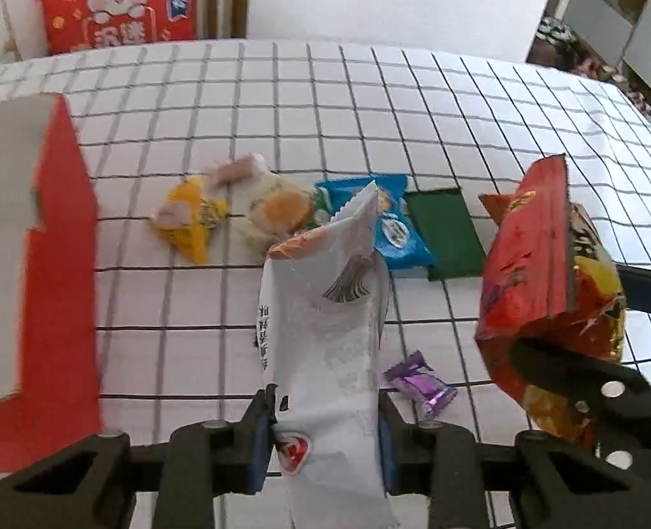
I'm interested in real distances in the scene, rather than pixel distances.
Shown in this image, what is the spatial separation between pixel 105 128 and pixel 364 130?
0.240 m

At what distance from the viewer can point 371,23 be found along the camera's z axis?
1110 mm

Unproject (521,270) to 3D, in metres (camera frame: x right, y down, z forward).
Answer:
(0.064, 0.001, 0.147)

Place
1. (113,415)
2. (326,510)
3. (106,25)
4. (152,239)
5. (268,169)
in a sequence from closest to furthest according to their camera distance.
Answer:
(326,510), (113,415), (152,239), (268,169), (106,25)

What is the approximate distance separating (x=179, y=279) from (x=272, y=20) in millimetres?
979

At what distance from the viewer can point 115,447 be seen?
0.275 ft

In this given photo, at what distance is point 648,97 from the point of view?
1.963 metres

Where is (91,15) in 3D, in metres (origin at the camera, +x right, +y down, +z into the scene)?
(-0.479, -0.520, 0.801)

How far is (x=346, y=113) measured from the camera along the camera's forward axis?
1.430ft

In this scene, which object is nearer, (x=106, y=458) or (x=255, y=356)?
(x=106, y=458)

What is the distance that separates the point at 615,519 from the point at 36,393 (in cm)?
19.3

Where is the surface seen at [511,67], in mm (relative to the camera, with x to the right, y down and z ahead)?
(240, -256, 546)

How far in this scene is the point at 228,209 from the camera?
1.146 feet

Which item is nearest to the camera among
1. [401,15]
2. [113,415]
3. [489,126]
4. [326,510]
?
[326,510]

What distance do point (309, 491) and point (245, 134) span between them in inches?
13.27

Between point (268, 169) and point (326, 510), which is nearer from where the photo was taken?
point (326, 510)

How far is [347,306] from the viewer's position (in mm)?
152

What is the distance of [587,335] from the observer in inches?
5.78

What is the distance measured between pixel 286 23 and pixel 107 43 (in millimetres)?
446

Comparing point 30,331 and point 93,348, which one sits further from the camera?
point 93,348

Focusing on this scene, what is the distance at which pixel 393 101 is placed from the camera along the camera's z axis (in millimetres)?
458

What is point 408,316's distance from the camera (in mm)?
309

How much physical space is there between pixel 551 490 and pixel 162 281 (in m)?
0.280
